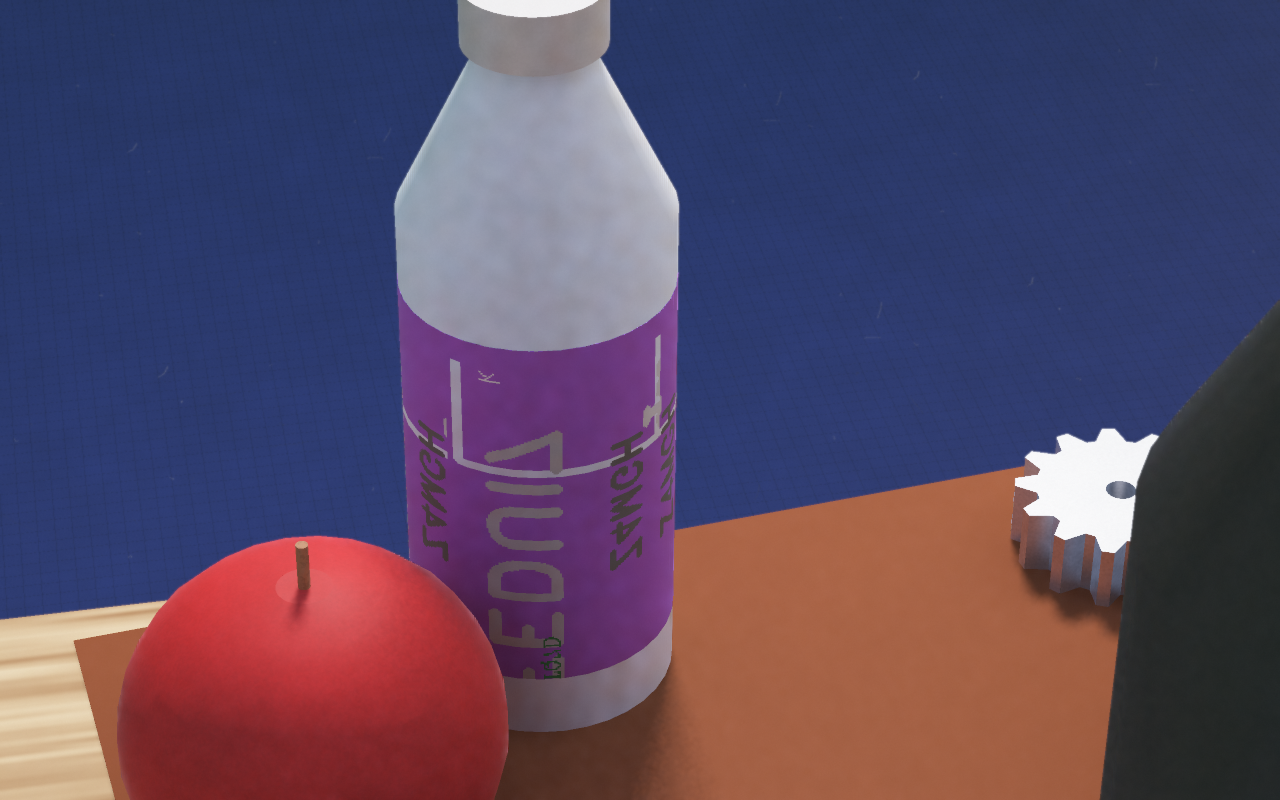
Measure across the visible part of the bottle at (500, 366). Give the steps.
Real span ≈ 5.7 cm
Edge pixels: (401, 366), (676, 366)
Span in pixels = 676 - 401 = 275 px
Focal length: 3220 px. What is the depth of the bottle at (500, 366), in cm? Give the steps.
Depth = focal length * real span / span in pixels = 3220 * 5.7 / 275 = 66.7 cm
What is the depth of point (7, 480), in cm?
206.5
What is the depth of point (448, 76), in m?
2.505
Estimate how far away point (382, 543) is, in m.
2.013
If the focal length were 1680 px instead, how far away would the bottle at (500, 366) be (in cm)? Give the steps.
Depth = focal length * real span / span in pixels = 1680 * 5.7 / 275 = 34.8 cm
